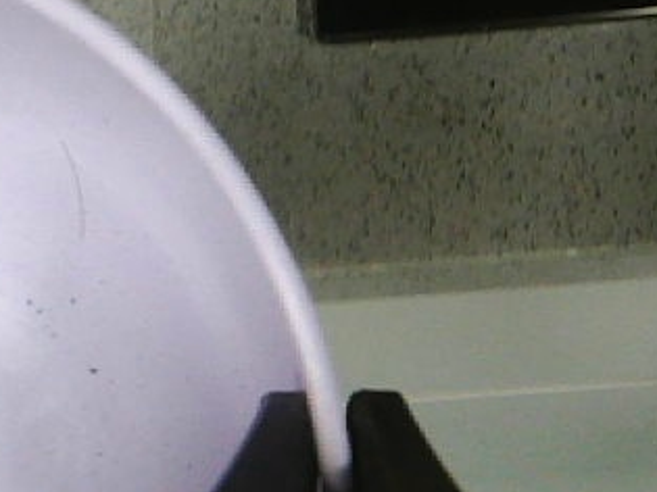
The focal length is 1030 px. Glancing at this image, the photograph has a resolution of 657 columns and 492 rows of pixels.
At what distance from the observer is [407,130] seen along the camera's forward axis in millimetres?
357

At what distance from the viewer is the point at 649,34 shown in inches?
14.25

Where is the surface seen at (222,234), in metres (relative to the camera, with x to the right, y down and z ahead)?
(-0.014, -0.002, 0.138)

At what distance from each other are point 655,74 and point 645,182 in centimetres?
4.1

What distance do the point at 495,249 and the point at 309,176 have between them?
0.07m

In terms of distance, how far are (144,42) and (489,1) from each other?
124 mm

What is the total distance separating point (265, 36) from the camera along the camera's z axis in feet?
1.22

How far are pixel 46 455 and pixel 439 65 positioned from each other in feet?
0.80

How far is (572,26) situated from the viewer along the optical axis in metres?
0.36

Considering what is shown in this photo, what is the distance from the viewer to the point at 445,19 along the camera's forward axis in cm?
36.3

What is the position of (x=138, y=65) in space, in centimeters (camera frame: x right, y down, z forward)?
(-2.4, -2.3, 12.9)

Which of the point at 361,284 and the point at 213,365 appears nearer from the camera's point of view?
the point at 213,365

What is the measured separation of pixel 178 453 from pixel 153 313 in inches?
0.79

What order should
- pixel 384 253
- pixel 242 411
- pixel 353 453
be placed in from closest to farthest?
pixel 353 453, pixel 242 411, pixel 384 253

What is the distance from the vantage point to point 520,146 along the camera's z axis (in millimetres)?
353

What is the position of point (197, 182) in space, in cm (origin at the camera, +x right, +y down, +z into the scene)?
(-1.7, -0.8, 13.7)

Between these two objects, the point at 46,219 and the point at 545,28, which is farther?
the point at 545,28

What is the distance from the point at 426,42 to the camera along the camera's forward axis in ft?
1.20

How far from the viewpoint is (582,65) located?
14.18 inches

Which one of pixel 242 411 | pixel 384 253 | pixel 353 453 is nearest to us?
pixel 353 453

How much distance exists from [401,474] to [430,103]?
274mm

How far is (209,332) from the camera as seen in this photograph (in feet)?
0.47
